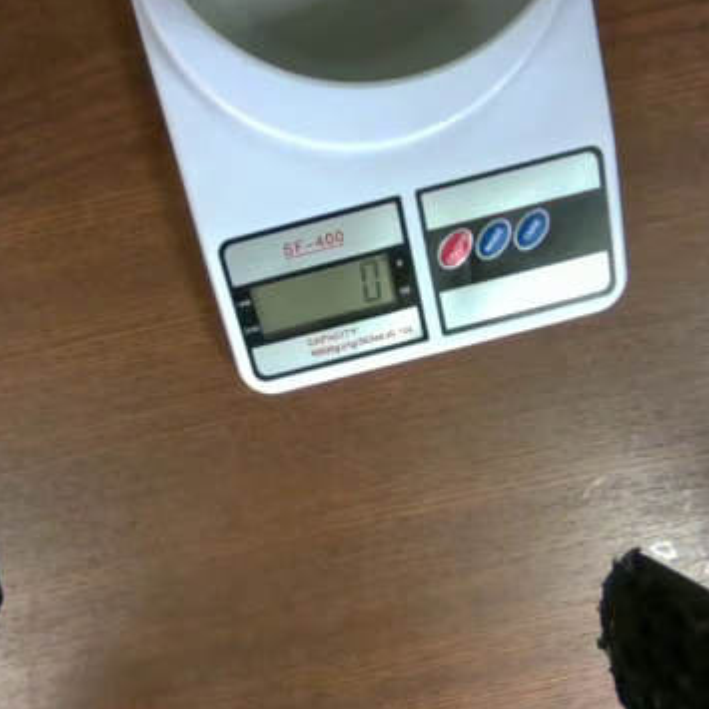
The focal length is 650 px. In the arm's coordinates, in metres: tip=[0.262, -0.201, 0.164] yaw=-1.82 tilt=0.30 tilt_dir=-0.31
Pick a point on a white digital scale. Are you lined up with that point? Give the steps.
White digital scale: pixel (388, 116)
Spot straight below the gripper: (302, 379)
Error right in the image ≈ 0.029 m
Error up in the image ≈ 0.094 m
Image right, in the arm's axes = (cos(yaw), sin(yaw)) = (cos(-1.82), sin(-1.82)) = (-0.247, -0.969)
Image up, in the arm's axes = (-sin(yaw), cos(yaw)) = (0.969, -0.247)
Move = error right × image right + error up × image up = 0.029 × (-0.247, -0.969) + 0.094 × (0.969, -0.247) = (0.084, -0.051) m
Target = tip + move = (0.262, -0.201) + (0.084, -0.051) = (0.346, -0.252) m
Distance to move = √(0.084² + (-0.051)²) = 0.098 m
Lined up (within 0.02 m)? 0.098 ≥ 0.02, so no
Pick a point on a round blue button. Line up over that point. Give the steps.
Round blue button: pixel (536, 222)
Spot straight below the gripper: (302, 379)
Error right in the image ≈ 0.086 m
Error up in the image ≈ 0.060 m
Image right, in the arm's axes = (cos(yaw), sin(yaw)) = (cos(-1.82), sin(-1.82)) = (-0.247, -0.969)
Image up, in the arm's axes = (-sin(yaw), cos(yaw)) = (0.969, -0.247)
Move = error right × image right + error up × image up = 0.086 × (-0.247, -0.969) + 0.060 × (0.969, -0.247) = (0.037, -0.098) m
Target = tip + move = (0.262, -0.201) + (0.037, -0.098) = (0.299, -0.299) m
Distance to move = √(0.037² + (-0.098)²) = 0.105 m
Already lined up (within 0.02 m)? 0.105 ≥ 0.02, so no
